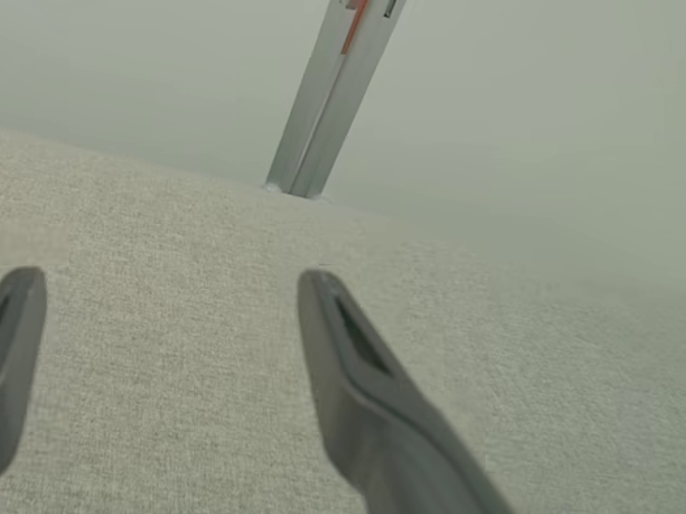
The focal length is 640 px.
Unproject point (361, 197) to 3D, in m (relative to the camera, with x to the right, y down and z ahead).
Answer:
(0.020, -0.076, 0.846)

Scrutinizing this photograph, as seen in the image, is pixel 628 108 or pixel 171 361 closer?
pixel 171 361

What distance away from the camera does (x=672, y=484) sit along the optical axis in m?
0.352

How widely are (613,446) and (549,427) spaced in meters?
0.034

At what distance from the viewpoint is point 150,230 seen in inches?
14.12

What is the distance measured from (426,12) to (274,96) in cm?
18.3

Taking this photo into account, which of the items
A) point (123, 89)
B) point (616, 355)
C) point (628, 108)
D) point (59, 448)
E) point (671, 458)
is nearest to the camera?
point (59, 448)

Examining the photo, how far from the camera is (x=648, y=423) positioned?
389mm

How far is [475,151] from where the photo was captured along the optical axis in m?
0.844

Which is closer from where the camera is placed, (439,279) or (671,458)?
(671,458)

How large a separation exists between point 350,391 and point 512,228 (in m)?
0.861

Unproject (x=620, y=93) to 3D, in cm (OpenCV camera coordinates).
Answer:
(30.8, -18.9, 84.3)

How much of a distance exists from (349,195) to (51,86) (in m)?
0.393

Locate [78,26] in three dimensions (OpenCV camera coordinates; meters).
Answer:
(-0.282, -0.256, 0.649)

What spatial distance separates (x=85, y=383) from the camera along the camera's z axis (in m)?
0.245

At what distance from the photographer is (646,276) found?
100.1 cm

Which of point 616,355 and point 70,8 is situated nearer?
point 616,355

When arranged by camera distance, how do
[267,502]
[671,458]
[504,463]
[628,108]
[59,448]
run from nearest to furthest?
1. [59,448]
2. [267,502]
3. [504,463]
4. [671,458]
5. [628,108]

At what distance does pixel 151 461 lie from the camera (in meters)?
0.231

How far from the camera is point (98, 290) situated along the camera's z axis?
0.294 meters

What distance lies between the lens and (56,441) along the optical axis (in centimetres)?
21.8

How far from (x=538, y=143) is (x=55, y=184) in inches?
25.07

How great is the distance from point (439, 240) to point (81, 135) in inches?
17.51
